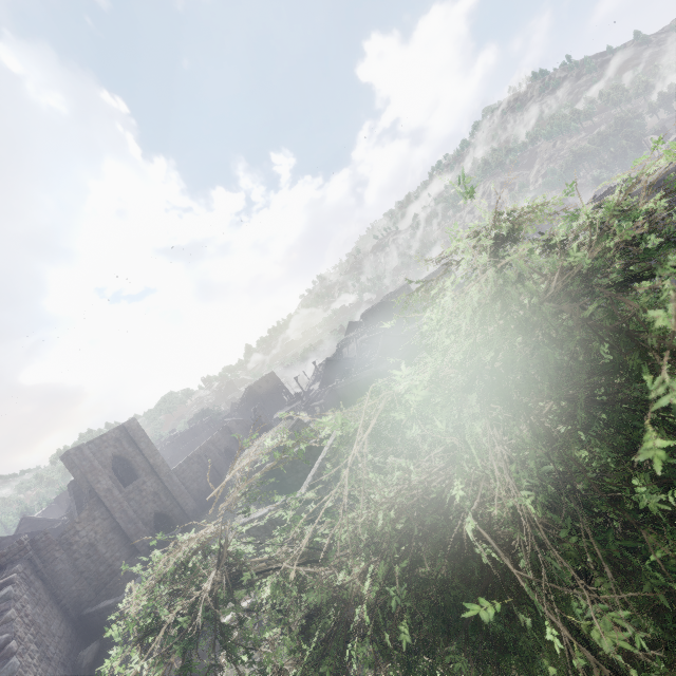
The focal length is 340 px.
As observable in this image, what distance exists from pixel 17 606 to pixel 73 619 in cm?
534

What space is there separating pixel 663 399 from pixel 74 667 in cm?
2859

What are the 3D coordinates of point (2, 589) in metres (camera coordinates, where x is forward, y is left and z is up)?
(17.66, 17.52, -13.16)

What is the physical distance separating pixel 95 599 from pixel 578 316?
32.5 meters

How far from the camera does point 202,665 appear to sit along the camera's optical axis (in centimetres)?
1529

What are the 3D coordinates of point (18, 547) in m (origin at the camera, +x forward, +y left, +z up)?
(20.72, 19.59, -12.85)

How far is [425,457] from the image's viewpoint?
2168mm

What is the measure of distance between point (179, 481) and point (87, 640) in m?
11.8

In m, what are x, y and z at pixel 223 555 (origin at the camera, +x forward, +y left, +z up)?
(1.99, 0.67, -1.28)

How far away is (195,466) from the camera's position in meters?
33.8

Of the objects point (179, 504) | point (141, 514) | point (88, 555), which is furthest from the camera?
point (179, 504)

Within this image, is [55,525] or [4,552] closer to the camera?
[4,552]

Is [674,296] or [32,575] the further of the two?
[32,575]

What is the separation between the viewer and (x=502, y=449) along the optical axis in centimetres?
133

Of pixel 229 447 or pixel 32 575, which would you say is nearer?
pixel 32 575

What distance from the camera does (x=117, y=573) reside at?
24.4 metres

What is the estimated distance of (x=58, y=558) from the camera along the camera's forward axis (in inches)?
872

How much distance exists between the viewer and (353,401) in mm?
45656

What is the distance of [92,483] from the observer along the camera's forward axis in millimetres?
25812

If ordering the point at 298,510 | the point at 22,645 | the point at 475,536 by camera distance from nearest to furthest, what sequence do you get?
the point at 475,536 < the point at 298,510 < the point at 22,645

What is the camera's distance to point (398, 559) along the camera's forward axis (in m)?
1.63

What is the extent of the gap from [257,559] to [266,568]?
137 millimetres

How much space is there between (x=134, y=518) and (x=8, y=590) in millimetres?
9684
